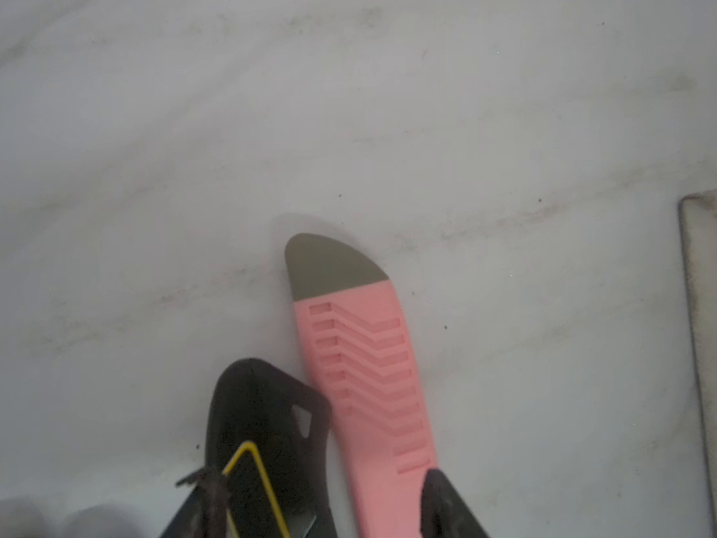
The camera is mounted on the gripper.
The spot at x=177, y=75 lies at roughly 14.9 centimetres from the camera.
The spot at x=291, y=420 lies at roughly 12.5 centimetres from the camera.
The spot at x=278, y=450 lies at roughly 12.2 centimetres from the camera.
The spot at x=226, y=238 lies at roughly 14.6 centimetres from the camera.
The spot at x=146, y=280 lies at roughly 13.9 centimetres from the camera.
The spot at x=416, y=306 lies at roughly 16.0 centimetres from the camera.
